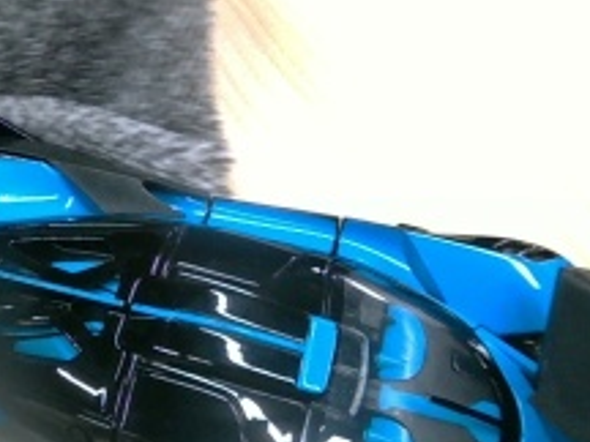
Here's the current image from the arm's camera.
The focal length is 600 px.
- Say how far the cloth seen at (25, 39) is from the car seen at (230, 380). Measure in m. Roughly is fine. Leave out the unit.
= 0.10
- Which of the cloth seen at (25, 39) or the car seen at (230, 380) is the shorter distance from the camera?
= car
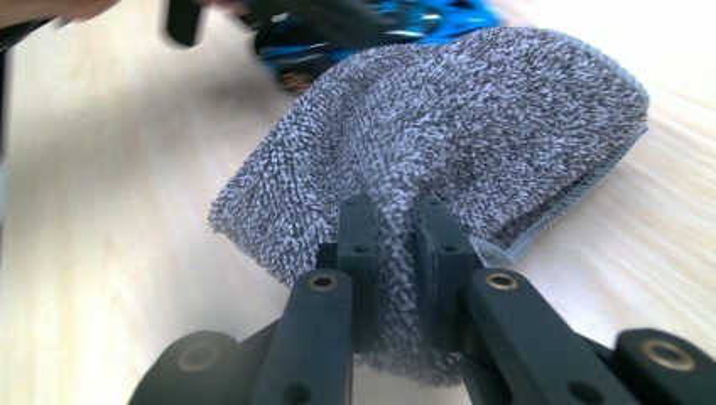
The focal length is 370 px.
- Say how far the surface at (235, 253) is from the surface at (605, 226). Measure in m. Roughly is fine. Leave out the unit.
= 0.17
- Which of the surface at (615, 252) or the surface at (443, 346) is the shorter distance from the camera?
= surface at (443, 346)
